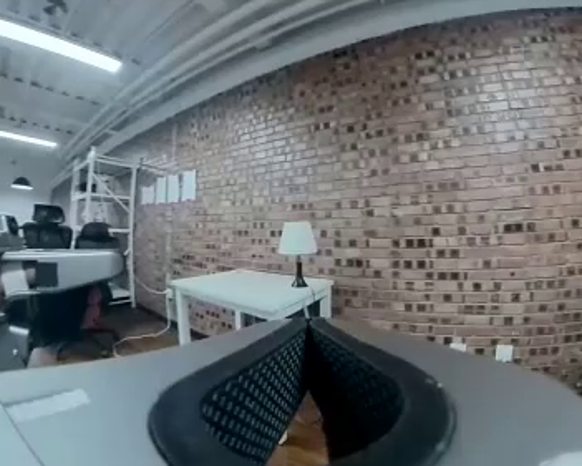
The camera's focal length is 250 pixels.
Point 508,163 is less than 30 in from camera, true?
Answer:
No
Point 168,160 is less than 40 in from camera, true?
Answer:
No
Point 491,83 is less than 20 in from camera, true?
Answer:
No
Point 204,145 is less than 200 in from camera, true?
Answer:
Yes
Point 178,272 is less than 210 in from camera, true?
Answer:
Yes
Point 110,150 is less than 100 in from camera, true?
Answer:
No
